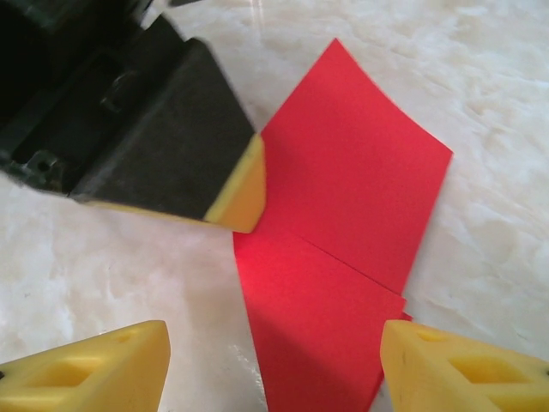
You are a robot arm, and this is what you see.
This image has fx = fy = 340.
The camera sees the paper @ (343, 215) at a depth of 168 millimetres.
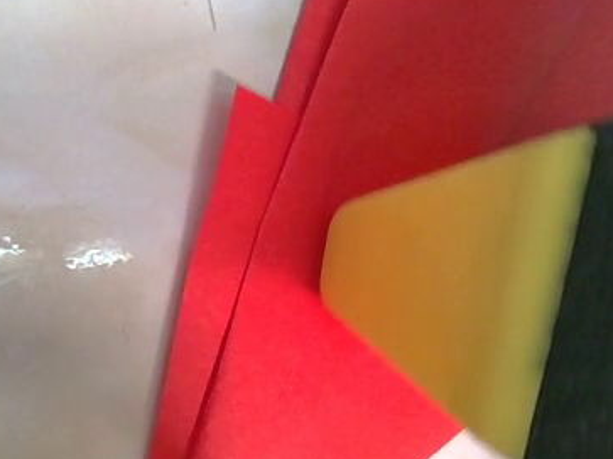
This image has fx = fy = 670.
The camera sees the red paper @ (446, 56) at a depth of 120 millimetres.
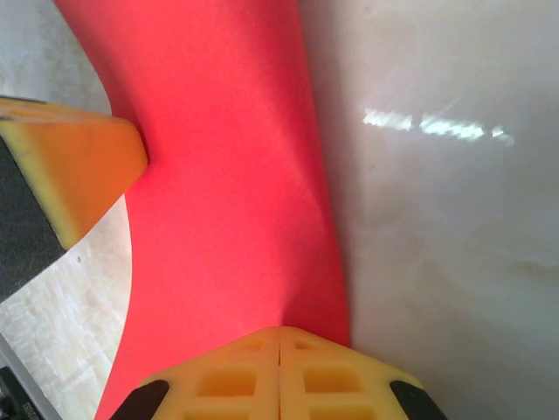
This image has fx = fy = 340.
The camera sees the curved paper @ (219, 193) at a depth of 91 millimetres.
